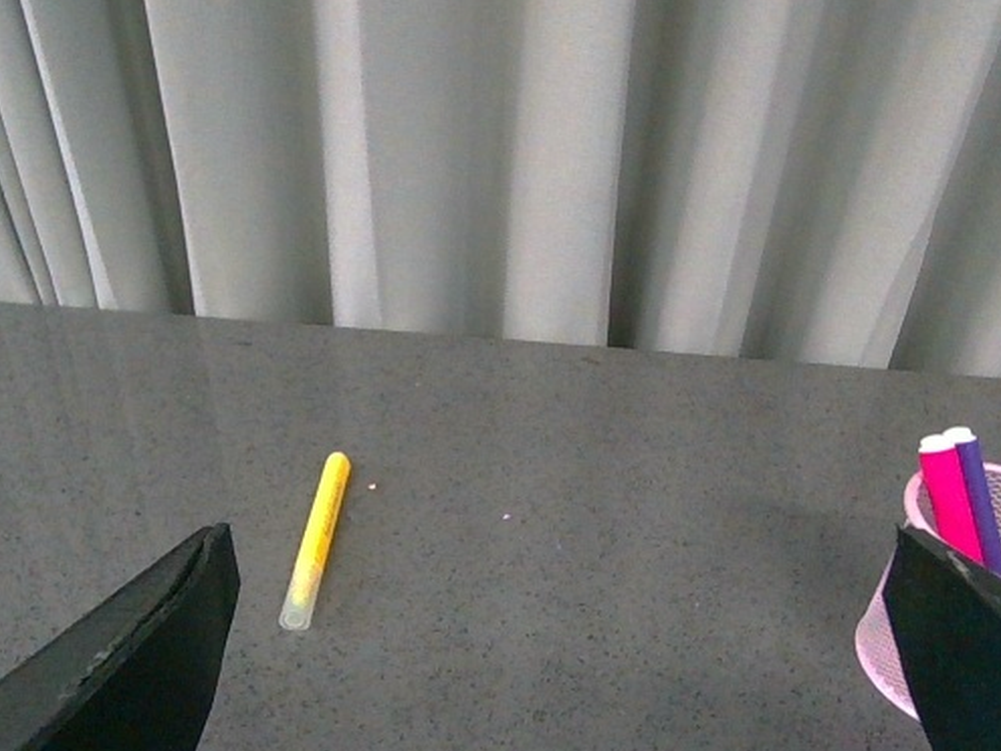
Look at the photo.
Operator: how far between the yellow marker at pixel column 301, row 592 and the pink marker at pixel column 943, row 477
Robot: Approx. 306 millimetres.
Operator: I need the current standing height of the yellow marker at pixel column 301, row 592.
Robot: Approx. 16 millimetres.
